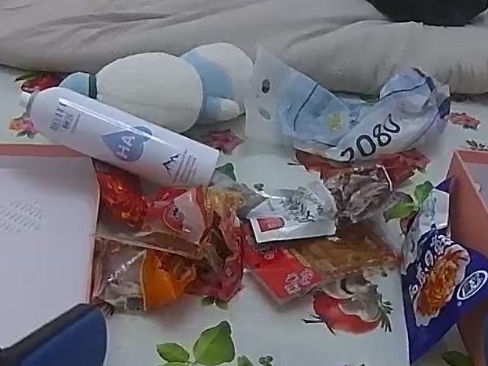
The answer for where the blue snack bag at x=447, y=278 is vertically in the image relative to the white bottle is down.
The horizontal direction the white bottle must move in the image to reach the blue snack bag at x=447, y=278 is right.
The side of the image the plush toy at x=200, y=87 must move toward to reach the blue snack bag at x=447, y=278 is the right.
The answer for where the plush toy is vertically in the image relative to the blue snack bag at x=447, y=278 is up.
